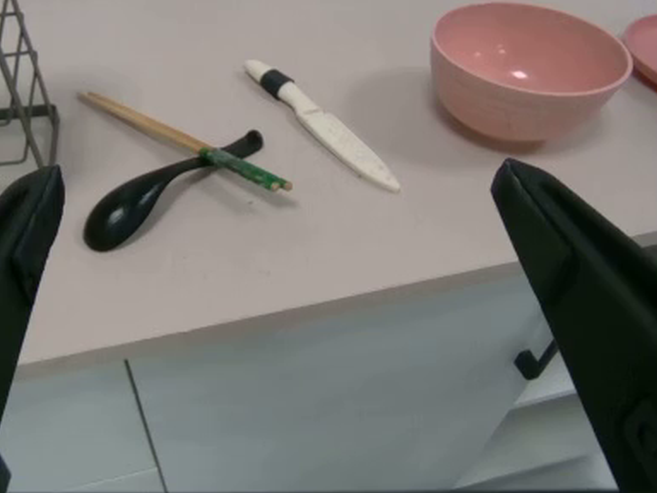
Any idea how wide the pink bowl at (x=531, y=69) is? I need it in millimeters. It's about 143 mm across.
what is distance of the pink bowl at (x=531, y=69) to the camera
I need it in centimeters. Depth: 49.3 cm.
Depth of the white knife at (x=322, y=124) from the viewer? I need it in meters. The depth is 0.465 m.
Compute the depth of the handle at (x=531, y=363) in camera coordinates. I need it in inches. That's 20.3 in.
